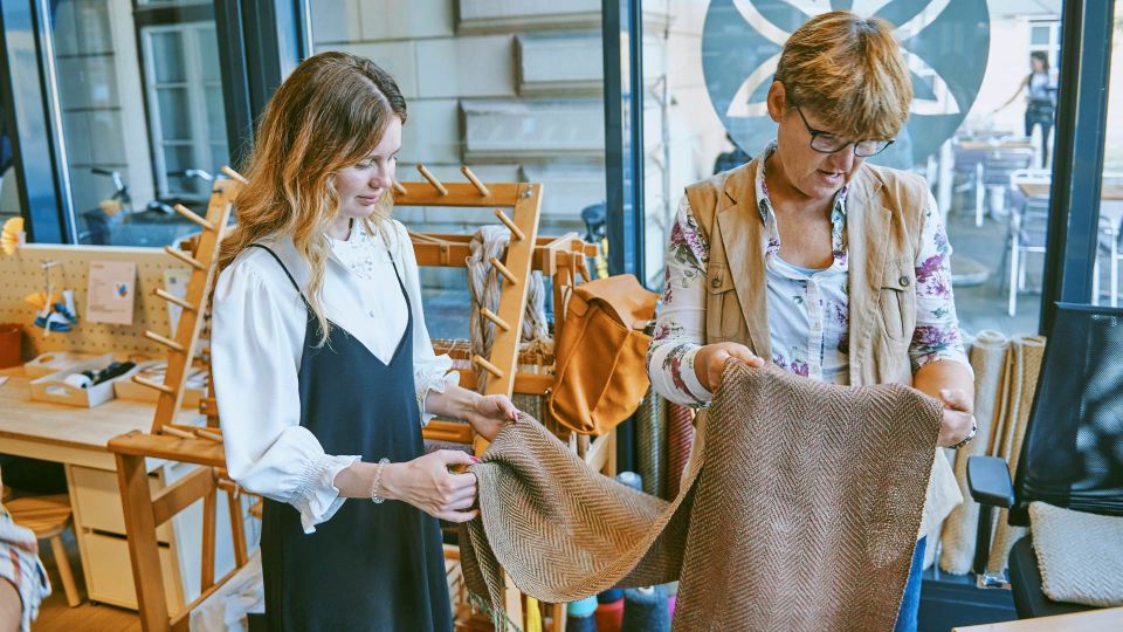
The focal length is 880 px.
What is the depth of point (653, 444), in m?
2.709
